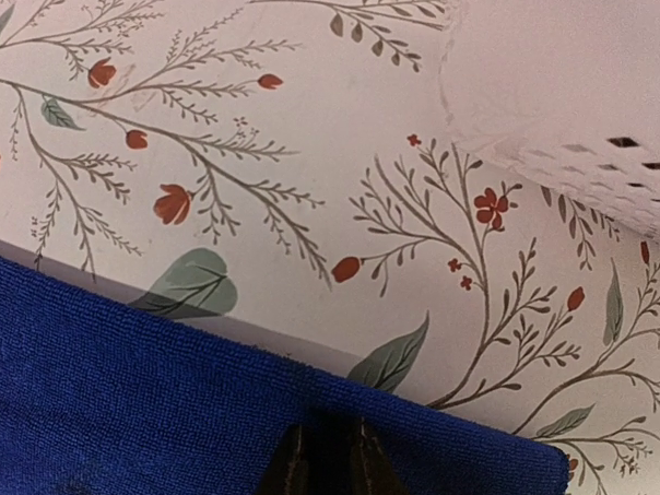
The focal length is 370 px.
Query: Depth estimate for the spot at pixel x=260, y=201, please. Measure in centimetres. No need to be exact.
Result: 10 cm
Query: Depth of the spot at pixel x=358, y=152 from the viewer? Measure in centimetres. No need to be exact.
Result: 11 cm
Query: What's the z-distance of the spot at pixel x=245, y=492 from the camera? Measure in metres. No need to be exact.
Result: 0.09 m
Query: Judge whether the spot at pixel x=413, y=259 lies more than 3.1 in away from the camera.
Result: Yes
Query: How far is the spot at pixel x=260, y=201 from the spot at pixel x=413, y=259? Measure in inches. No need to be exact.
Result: 2 in
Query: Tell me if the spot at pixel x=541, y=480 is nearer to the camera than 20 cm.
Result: Yes
